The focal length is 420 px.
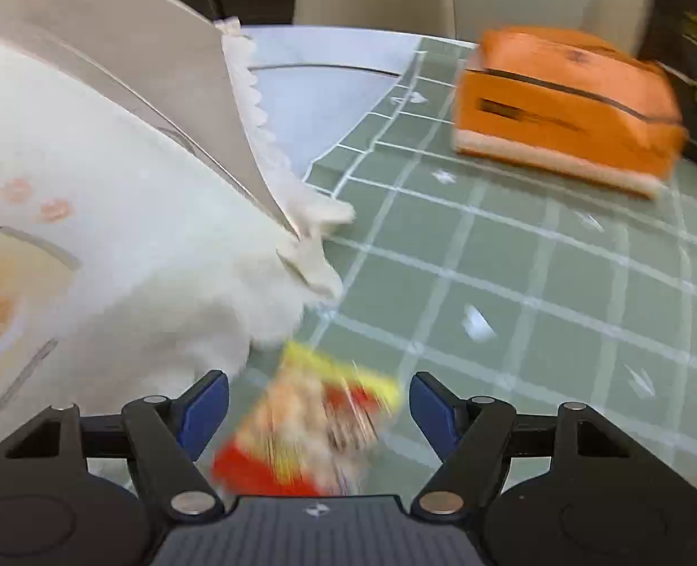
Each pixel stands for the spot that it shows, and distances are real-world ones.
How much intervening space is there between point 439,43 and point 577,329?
0.299 metres

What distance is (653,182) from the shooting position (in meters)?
0.219

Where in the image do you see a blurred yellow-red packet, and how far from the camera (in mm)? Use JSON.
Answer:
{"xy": [312, 434], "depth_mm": 168}

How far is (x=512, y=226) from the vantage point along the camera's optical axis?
0.233 meters

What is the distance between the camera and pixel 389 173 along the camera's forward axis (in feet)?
0.884

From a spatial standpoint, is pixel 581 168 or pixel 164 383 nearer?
pixel 164 383

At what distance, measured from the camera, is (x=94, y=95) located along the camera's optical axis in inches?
6.21

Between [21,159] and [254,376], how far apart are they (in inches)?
6.14

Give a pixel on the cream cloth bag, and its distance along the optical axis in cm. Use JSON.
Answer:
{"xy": [57, 236], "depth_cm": 15.5}

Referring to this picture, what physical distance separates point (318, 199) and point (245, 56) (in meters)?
0.273

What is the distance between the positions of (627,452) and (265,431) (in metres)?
0.142

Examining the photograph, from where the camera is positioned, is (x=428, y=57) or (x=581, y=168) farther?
(x=428, y=57)

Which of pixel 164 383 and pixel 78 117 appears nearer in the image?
pixel 78 117

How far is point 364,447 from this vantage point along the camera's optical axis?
178mm

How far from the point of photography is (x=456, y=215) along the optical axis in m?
0.243

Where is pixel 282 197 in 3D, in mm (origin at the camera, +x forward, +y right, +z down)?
(229, -37, -47)

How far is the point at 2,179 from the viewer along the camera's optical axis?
139mm

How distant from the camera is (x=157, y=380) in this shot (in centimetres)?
19.5

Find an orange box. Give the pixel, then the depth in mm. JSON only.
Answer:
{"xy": [565, 113], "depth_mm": 213}

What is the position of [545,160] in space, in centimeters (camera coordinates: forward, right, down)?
(24.3, 12.8, -7.8)
